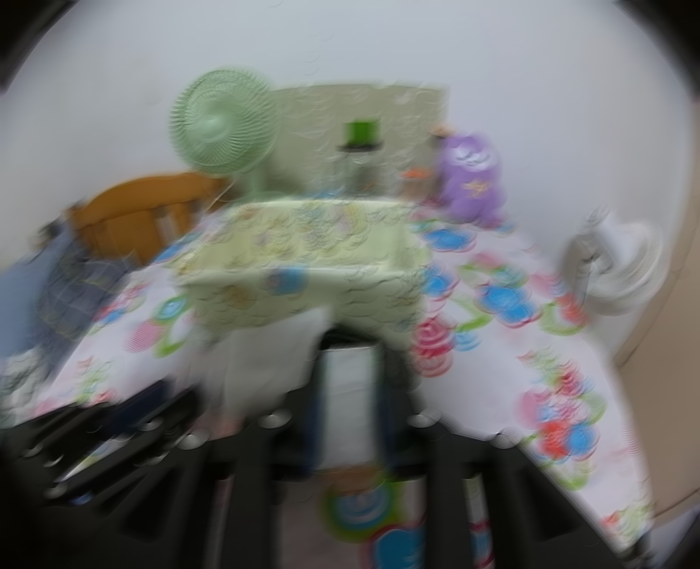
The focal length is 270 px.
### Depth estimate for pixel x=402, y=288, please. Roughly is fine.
approximately 175mm

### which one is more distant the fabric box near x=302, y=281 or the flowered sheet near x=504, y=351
the flowered sheet

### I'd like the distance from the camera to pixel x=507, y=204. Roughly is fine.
approximately 583mm

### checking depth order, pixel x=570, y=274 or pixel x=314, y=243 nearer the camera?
pixel x=314, y=243

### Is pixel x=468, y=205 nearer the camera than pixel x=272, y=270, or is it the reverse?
pixel x=272, y=270

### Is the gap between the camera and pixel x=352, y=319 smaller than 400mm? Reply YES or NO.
YES

